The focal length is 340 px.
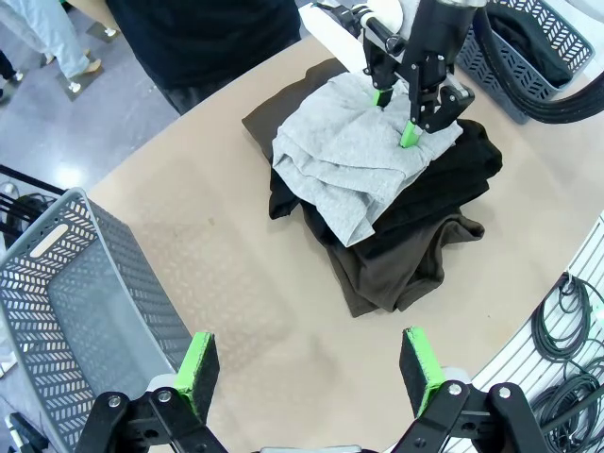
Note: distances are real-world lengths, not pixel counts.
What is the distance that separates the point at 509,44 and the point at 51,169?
2083 millimetres

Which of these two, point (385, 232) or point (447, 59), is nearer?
point (447, 59)

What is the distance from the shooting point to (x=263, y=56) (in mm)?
647

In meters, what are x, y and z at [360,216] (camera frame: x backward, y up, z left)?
(-0.341, 0.013, -0.061)

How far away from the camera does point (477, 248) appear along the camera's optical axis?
44.9cm

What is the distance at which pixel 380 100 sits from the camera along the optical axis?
0.353 meters

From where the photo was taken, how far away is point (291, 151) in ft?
1.297

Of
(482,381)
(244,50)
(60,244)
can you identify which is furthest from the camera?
(244,50)

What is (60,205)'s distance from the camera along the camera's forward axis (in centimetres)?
37.1

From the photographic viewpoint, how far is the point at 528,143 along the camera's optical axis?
0.482 meters

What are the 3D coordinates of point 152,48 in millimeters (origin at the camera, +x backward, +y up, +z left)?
(-534, 338, 278)

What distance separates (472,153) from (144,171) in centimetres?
47.6

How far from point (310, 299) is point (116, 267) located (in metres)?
0.249

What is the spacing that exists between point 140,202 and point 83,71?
1.795m

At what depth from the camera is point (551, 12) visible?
417mm

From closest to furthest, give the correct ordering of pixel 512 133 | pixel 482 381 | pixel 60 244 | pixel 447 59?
pixel 447 59
pixel 60 244
pixel 512 133
pixel 482 381

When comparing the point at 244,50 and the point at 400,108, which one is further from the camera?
the point at 244,50

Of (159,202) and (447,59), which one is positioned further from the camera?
(159,202)

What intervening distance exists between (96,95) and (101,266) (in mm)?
1693

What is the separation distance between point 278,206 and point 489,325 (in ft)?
1.111

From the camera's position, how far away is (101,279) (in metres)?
0.464

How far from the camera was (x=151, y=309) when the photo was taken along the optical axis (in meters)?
0.375

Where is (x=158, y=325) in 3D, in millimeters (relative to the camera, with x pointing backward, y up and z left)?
(-365, -113, 167)
